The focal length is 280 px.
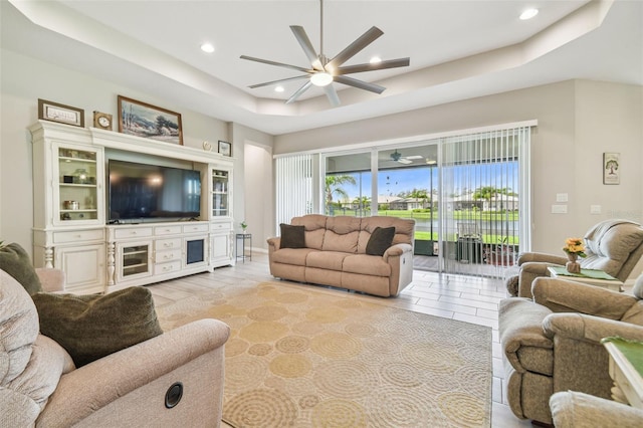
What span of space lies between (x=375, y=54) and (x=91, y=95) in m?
3.97

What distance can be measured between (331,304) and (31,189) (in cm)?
389

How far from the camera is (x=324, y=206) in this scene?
628 cm

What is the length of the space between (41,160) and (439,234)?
18.7 ft

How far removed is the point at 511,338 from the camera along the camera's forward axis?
1.44 meters

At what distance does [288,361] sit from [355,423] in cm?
74

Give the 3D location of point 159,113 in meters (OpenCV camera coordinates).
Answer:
(-2.70, -1.68, 4.58)

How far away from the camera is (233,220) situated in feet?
18.0

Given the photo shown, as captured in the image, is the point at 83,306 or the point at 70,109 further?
the point at 70,109

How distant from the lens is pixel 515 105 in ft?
13.9

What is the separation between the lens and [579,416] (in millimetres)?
725

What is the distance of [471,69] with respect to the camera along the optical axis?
3.81 meters

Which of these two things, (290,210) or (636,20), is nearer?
(636,20)

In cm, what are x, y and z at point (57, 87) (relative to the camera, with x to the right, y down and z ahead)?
(-338, -162, 353)

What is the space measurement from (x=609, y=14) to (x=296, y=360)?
415 cm

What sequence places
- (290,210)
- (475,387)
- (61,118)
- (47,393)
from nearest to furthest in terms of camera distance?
(47,393)
(475,387)
(61,118)
(290,210)

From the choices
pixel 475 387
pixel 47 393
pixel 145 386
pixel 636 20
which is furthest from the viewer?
pixel 636 20

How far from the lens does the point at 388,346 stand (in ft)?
7.66

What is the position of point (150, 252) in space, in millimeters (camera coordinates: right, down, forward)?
(-2517, 568, 4051)

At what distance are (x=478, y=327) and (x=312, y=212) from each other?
4.19 metres

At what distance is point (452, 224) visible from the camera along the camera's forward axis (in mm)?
4727

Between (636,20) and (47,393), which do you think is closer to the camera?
(47,393)

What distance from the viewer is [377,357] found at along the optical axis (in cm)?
216
